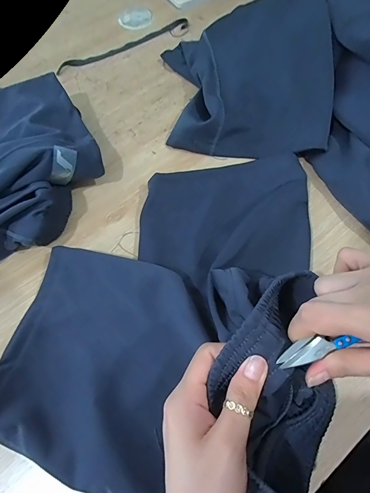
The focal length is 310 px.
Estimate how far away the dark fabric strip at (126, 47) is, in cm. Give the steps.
Edges: (58, 68), (188, 24)
Actual span ≈ 24.4 cm
Span in pixels = √((188 − 58)² + (68 − 24)²) = 137 px
Depth = focal length × actual span ÷ span in pixels = 310 × 24.4 ÷ 137 = 55.2 cm
